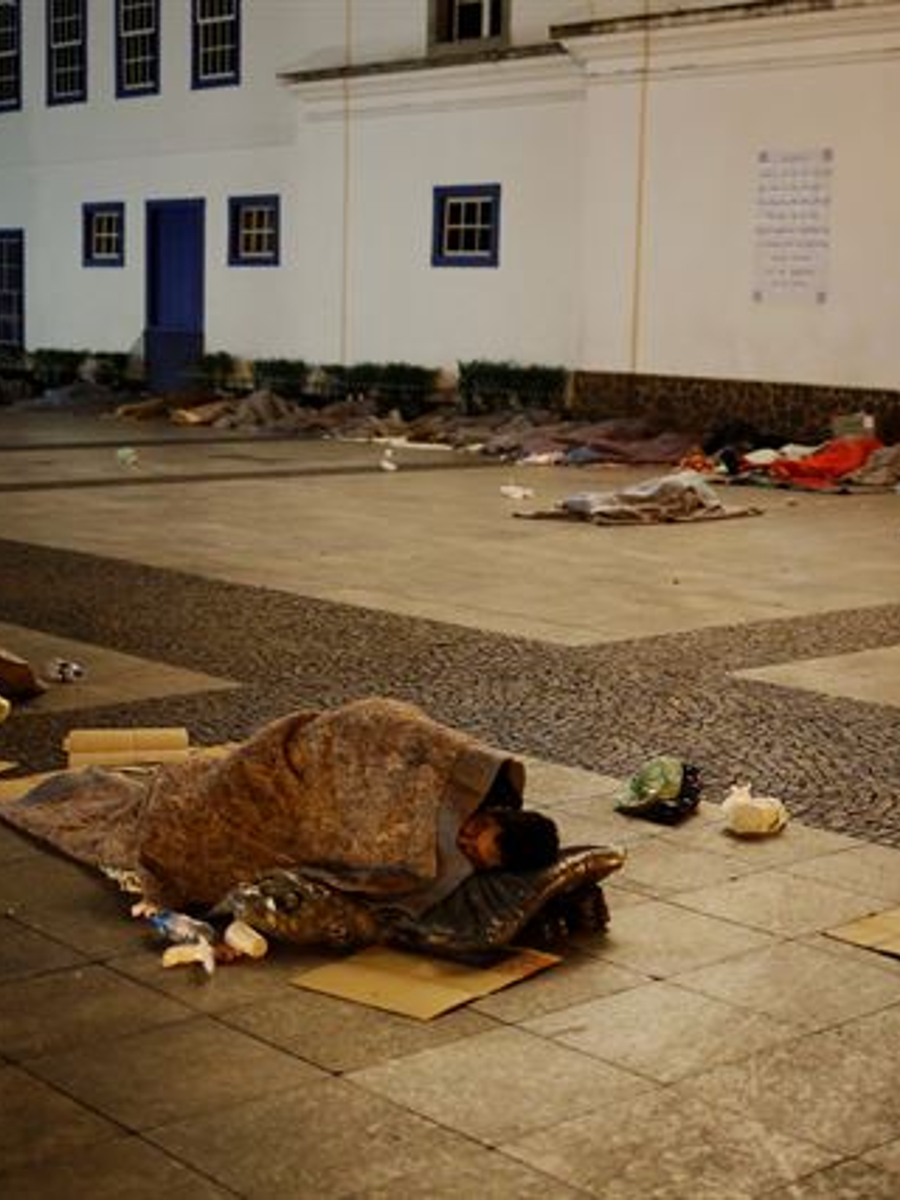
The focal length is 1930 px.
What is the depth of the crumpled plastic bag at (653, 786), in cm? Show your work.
Opposite edges: (616, 798), (701, 798)
Physical span: about 26.7 cm
Span in pixels = 701 - 616 = 85 px
Depth = focal length * physical span / span in pixels = 1930 * 26.7 / 85 = 606.2 cm
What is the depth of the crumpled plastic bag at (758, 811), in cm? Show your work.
Opposite edges: (719, 811), (789, 812)
Physical span: about 21.2 cm
Span in pixels = sqrt((789 - 719)^2 + (812 - 811)^2) = 70 px
Depth = focal length * physical span / span in pixels = 1930 * 21.2 / 70 = 584.5 cm
